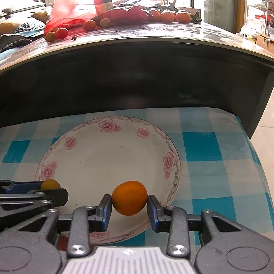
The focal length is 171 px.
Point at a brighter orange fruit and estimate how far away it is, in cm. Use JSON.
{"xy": [129, 198], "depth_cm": 13.2}
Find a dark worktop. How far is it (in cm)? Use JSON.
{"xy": [150, 34], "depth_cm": 19.4}
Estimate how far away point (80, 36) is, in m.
0.26
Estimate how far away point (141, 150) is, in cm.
23.6
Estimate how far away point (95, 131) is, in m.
0.26
